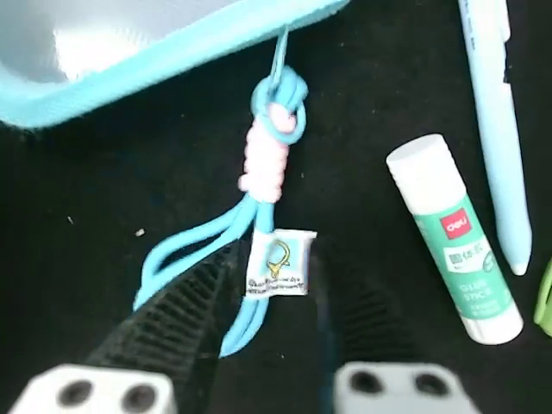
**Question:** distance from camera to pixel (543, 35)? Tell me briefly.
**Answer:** Pixel (543, 35) has a depth from the camera of 136 millimeters.

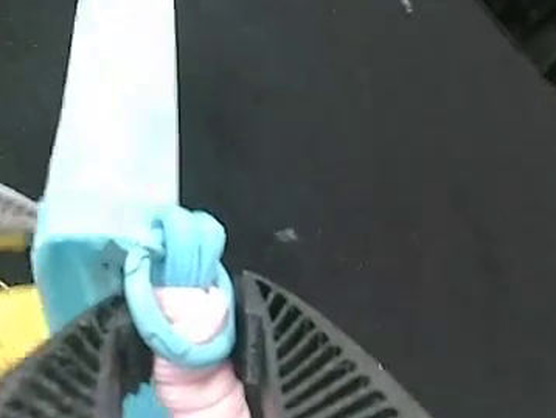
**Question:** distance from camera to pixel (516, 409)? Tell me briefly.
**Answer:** Pixel (516, 409) has a depth from the camera of 356 millimeters.

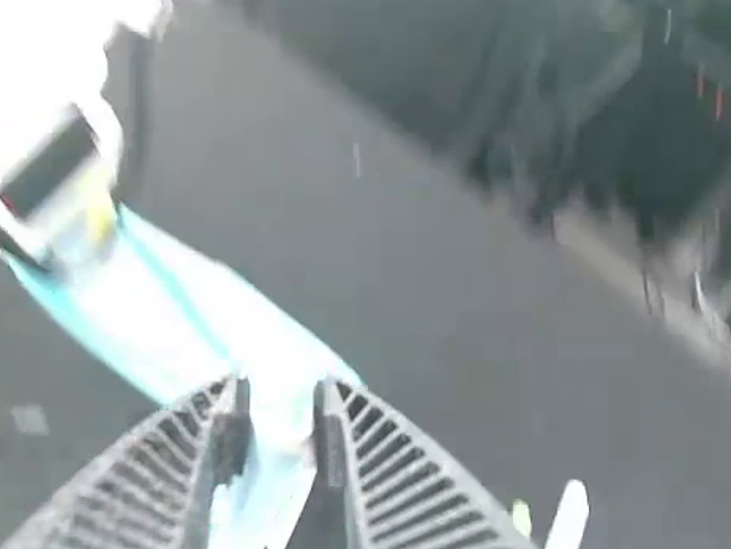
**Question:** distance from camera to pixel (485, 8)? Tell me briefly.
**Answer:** Pixel (485, 8) has a depth from the camera of 737 millimeters.

